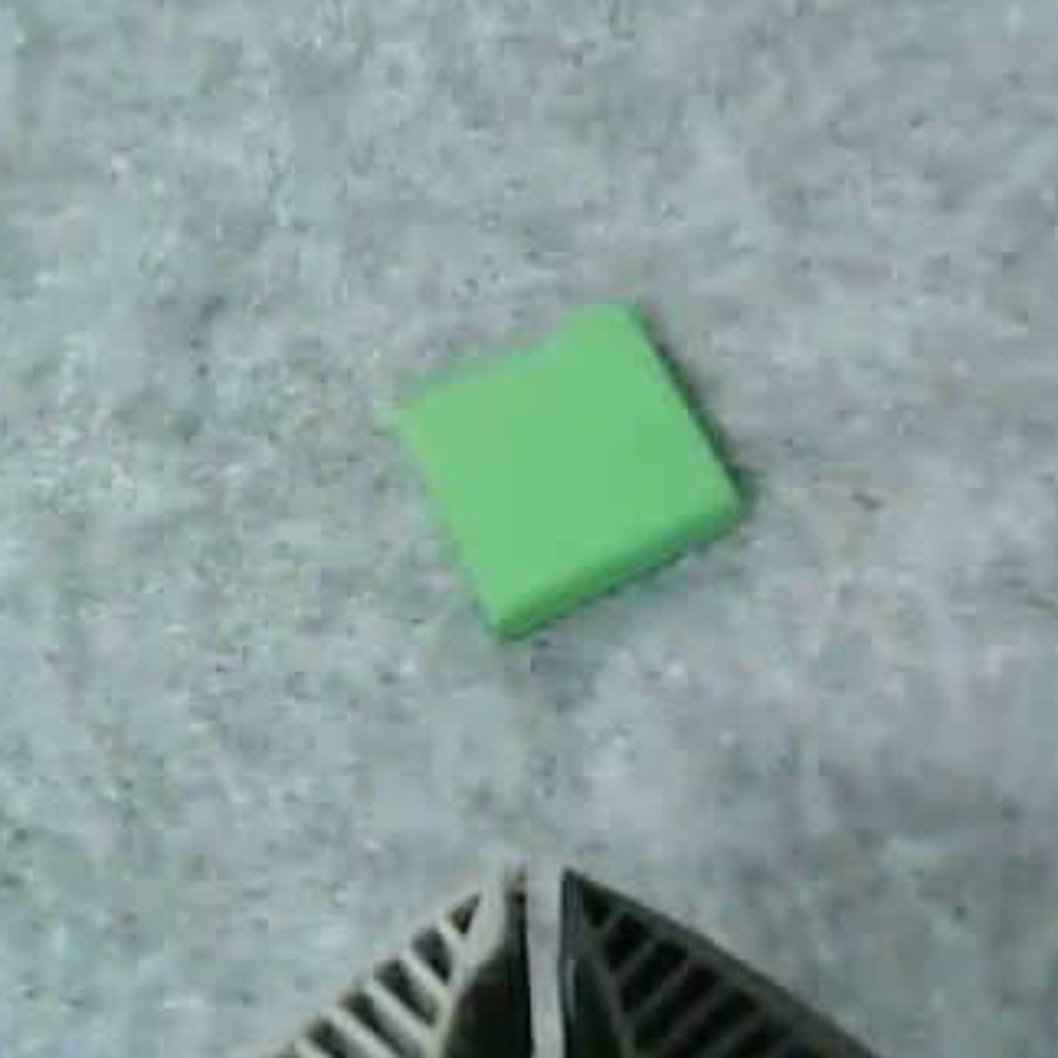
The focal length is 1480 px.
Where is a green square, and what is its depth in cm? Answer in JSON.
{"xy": [565, 466], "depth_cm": 19.1}
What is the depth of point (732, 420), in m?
0.201
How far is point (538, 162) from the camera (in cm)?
21.6
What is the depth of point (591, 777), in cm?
18.9
